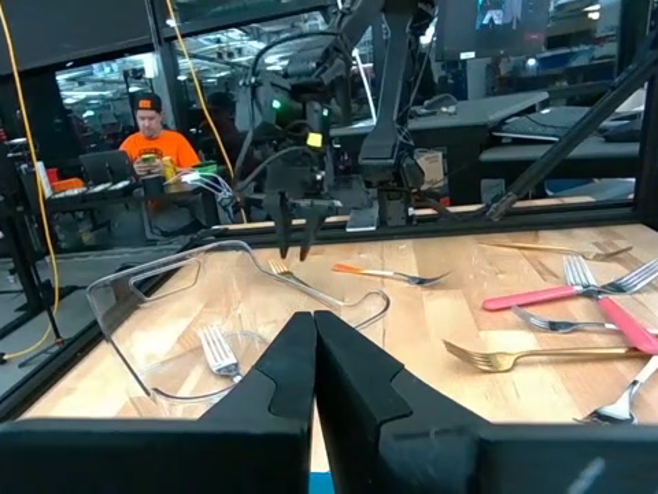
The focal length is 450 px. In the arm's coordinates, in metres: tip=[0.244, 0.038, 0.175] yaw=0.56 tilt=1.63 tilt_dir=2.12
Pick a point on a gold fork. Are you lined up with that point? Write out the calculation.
Gold fork: pixel (491, 361)
Going straight down, the gripper lands: below the picture
Offset right in the picture ≈ 0.164 m
Offset up in the picture ≈ 0.243 m
Picture right, in the arm's axes = (cos(yaw), sin(yaw)) = (cos(0.56), sin(0.56)) = (0.847, 0.531)
Picture up, in the arm's axes = (-sin(yaw), cos(yaw)) = (-0.531, 0.847)
Move = offset right × picture right + offset up × picture up = 0.164 × (0.847, 0.531) + 0.243 × (-0.531, 0.847) = (0.010, 0.293) m
Goal = tip + move = (0.244, 0.038) + (0.010, 0.293) = (0.254, 0.331) m
Distance to move = √(0.010² + 0.293²) = 0.293 m
Lined up (within 0.02 m)? 0.293 ≥ 0.02, so no
